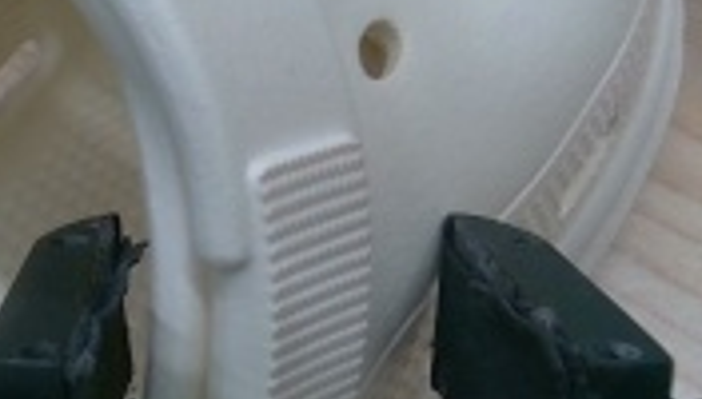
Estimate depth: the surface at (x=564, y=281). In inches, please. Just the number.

3.3

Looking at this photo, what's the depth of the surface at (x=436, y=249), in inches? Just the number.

3.8

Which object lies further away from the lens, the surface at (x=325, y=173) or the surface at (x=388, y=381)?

surface at (x=388, y=381)

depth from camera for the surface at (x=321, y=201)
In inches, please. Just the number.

3.1

